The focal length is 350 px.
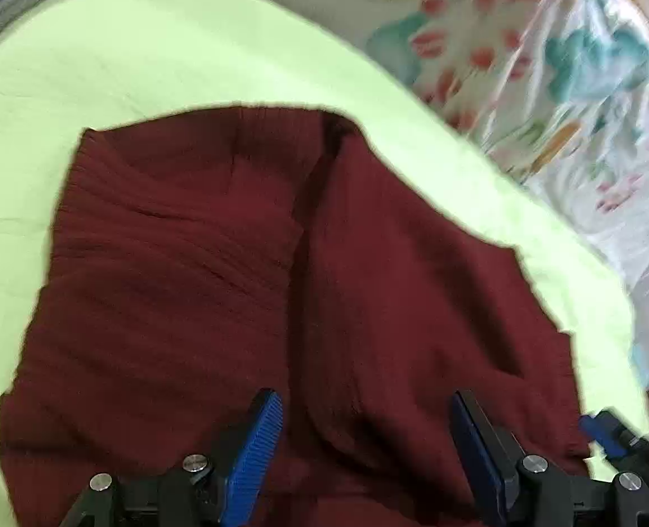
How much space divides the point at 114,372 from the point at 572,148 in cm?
62.6

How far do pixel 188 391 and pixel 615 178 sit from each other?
75.1 centimetres

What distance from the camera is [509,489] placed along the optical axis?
56mm

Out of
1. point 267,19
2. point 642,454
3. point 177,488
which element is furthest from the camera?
point 267,19

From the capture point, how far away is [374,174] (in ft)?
0.729

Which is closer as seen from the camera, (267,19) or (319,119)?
(319,119)

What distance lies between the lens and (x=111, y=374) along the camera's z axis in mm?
107

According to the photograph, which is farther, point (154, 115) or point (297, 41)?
point (297, 41)

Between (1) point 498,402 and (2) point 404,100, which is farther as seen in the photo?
(2) point 404,100

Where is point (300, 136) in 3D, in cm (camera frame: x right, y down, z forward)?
(-1.8, -8.4, 21.6)

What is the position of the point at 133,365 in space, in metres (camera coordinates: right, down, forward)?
(-0.075, 0.036, 0.113)

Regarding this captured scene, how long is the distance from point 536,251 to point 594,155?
26.4cm

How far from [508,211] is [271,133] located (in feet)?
1.130

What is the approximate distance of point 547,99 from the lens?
14.46 inches

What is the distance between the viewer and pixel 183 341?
0.130m

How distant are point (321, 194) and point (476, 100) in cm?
31.4

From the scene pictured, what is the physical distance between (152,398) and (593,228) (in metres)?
0.791

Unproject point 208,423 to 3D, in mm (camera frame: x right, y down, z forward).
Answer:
(-47, 61, 119)

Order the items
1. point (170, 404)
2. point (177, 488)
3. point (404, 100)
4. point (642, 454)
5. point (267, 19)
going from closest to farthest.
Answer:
point (177, 488) < point (170, 404) < point (642, 454) < point (267, 19) < point (404, 100)

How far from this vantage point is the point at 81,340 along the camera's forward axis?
0.104m

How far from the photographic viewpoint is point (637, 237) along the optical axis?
1.943 ft

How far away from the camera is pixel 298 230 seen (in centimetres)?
19.0

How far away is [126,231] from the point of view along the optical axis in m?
0.135
